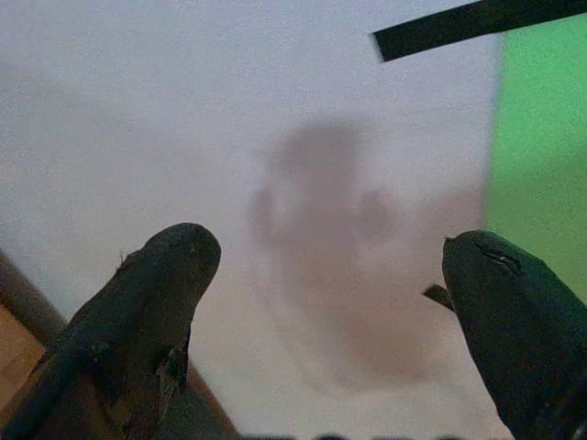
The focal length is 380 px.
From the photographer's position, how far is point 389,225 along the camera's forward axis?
280mm

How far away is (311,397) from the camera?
447mm

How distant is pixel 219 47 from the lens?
0.722 feet

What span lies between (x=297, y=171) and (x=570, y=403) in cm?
21.8

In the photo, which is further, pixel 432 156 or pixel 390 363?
pixel 390 363

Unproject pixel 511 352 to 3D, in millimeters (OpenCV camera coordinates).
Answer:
(40, 25, 70)

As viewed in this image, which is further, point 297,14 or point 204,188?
point 204,188

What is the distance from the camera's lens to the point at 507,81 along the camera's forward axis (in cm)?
20.9

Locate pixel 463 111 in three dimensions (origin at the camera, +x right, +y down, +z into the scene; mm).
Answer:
(99, -65, 222)

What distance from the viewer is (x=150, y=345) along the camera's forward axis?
6.6 centimetres

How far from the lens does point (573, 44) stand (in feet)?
0.638

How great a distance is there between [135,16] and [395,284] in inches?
10.46

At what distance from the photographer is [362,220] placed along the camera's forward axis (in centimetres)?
28.0

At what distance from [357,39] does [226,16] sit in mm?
75

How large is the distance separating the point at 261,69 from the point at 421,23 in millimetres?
92

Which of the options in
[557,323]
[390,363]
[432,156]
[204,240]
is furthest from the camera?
[390,363]

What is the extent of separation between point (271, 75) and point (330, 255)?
147mm

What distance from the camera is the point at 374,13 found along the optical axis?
19.9 centimetres

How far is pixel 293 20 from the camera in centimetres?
20.6

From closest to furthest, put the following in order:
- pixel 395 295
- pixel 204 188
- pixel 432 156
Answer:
pixel 432 156, pixel 204 188, pixel 395 295

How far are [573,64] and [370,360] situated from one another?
0.989 ft

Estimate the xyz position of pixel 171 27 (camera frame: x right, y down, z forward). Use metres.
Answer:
(-0.074, -0.112, 0.217)

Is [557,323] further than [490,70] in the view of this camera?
No
